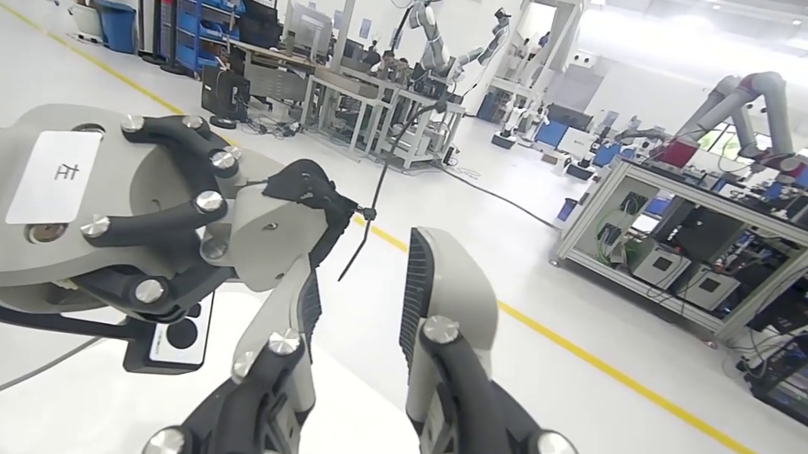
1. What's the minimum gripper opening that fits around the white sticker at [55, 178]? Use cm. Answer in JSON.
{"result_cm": 2}
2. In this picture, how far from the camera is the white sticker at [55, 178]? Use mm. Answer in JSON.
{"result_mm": 113}
